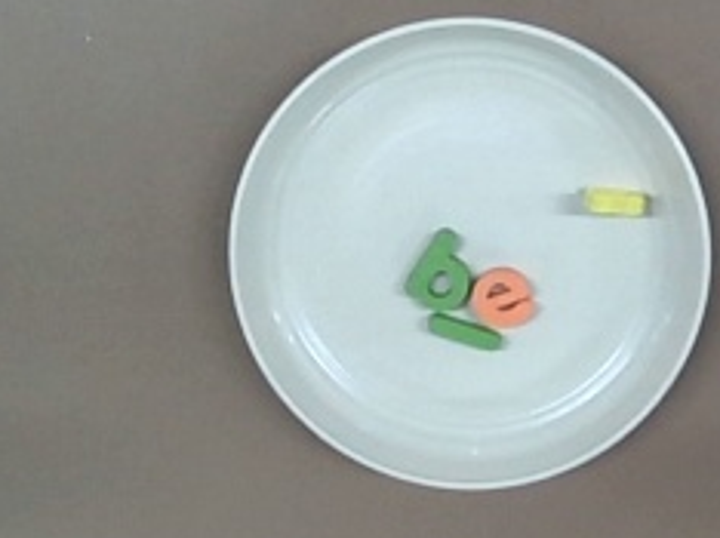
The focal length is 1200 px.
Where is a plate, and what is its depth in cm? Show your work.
Pixel: (469, 127)
Opposite edges: (232, 253), (709, 253)
Apparent size = 709 - 232 = 477 px
Actual size ≈ 19.7 cm
Distance = focal length × actual size / apparent size = 1200 × 19.7 / 477 = 49.6 cm
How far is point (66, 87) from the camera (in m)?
0.498
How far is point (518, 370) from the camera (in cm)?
52.0
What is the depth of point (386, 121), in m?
0.493
